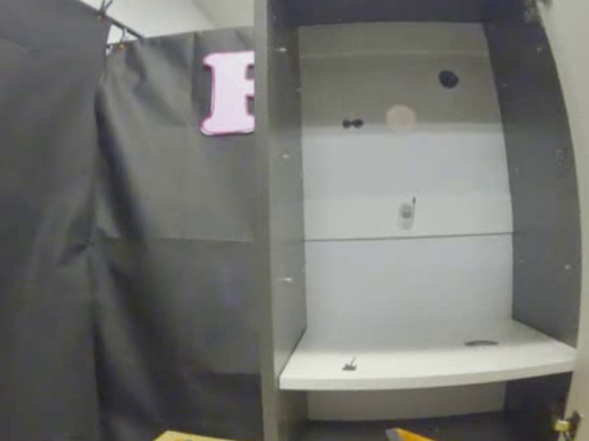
The distance from the camera to the point at <223, 50> is 49.9 inches.
The depth at the point at <428, 223> is 27.7 inches.
Checking the point at <161, 60> against the point at <522, 268>, the farther from the camera turns out to be the point at <161, 60>.
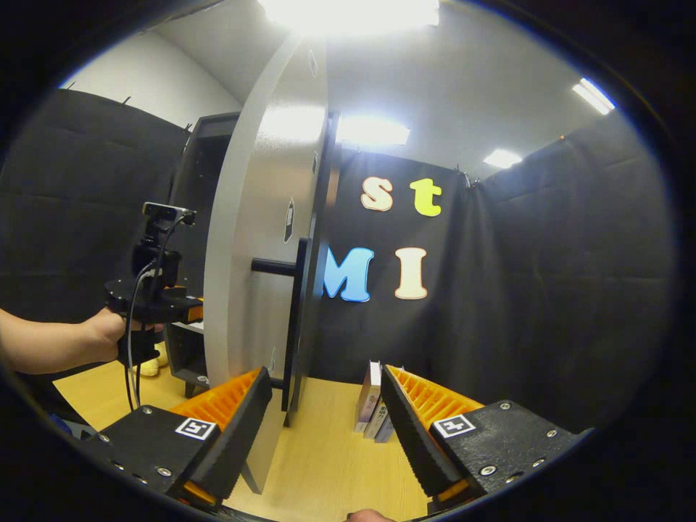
The distance from the camera to the point at <371, 232> is 45.7 inches.
The depth at the point at <345, 364> is 35.6 inches.
Checking the point at <412, 325> against the point at <420, 159>, the farther from the camera turns out to be the point at <420, 159>.
